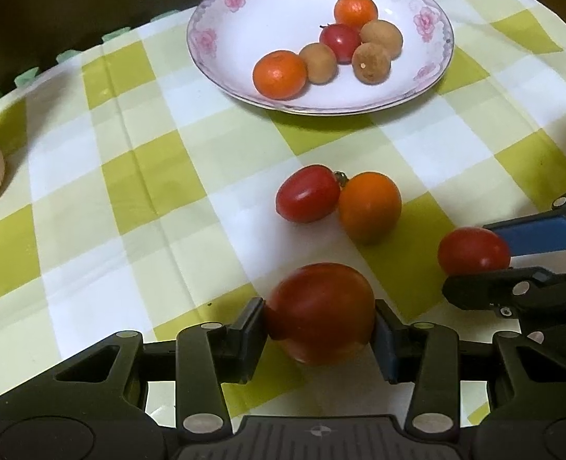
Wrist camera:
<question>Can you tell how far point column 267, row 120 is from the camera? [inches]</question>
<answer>Around 9.4 inches.</answer>
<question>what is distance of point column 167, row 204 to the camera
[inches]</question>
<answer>Around 8.4 inches.</answer>
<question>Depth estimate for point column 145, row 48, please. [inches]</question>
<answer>Around 10.8 inches.</answer>
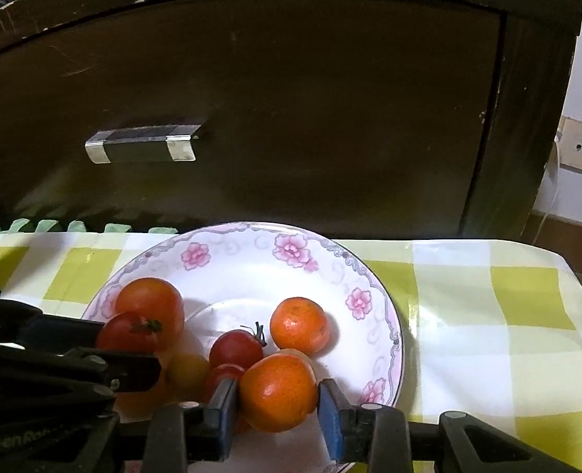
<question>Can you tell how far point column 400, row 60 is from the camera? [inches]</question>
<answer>Around 7.8 inches.</answer>
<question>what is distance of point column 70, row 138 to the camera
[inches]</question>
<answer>Around 10.8 inches.</answer>
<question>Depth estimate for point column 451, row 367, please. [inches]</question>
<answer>Around 7.8 inches.</answer>
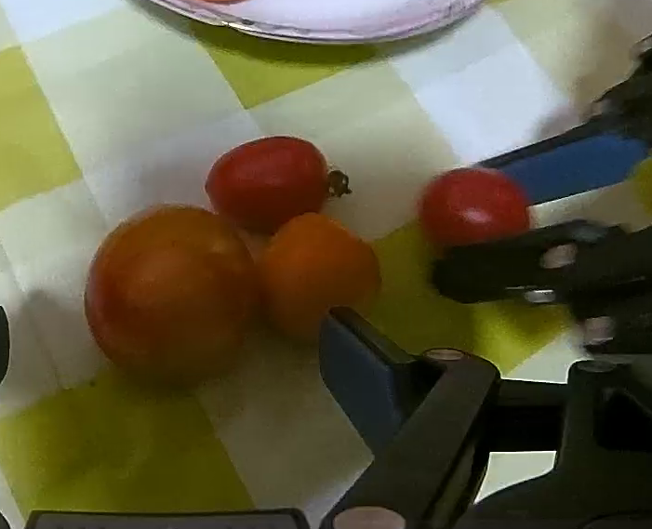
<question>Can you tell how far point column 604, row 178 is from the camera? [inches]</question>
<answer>Around 7.4 inches.</answer>
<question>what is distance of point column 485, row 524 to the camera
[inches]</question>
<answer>Around 2.6 inches.</answer>
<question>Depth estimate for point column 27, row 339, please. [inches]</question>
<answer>Around 6.9 inches.</answer>
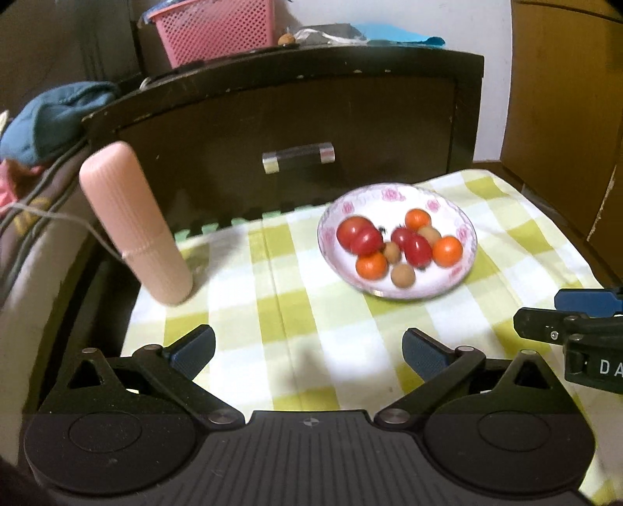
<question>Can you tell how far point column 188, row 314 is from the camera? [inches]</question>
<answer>Around 12.0 inches.</answer>
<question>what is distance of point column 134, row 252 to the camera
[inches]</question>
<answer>Around 9.6 inches.</answer>
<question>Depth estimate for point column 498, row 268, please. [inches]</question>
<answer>Around 11.6 inches.</answer>
